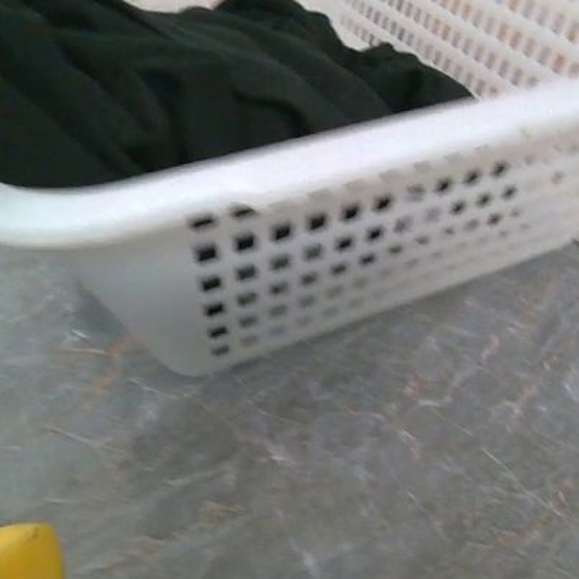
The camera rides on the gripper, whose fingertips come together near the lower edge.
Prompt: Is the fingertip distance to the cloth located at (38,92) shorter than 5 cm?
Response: no

